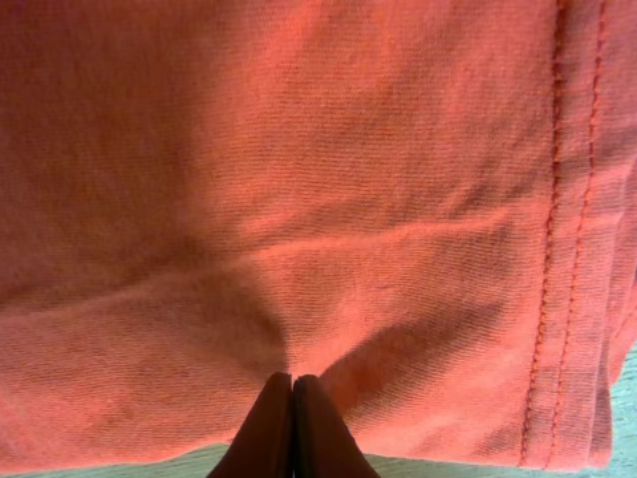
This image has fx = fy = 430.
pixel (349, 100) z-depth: 3 inches
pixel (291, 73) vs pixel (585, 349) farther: pixel (585, 349)
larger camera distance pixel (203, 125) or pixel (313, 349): pixel (313, 349)
